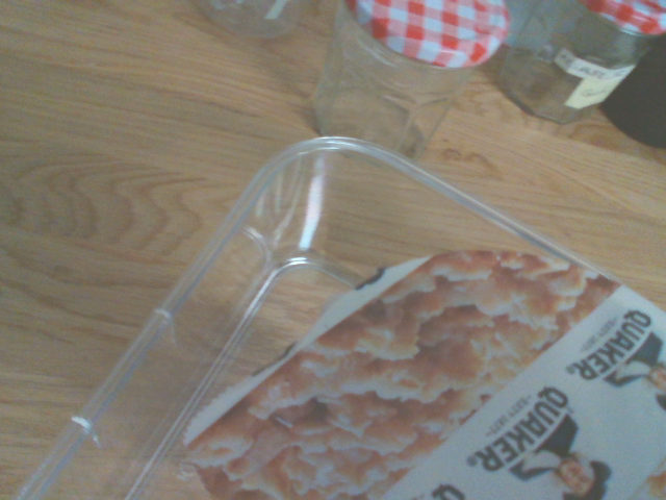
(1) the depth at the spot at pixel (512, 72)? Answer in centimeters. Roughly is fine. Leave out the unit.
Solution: 41
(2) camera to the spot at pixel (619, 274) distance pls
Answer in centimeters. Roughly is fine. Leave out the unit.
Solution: 36
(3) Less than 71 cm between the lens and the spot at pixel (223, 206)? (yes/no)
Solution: Yes
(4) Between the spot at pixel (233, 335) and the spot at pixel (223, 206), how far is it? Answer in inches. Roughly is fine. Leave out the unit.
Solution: 3
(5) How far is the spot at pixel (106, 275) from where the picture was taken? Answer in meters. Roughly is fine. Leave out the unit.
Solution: 0.28
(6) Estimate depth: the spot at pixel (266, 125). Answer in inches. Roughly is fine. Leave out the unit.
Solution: 14
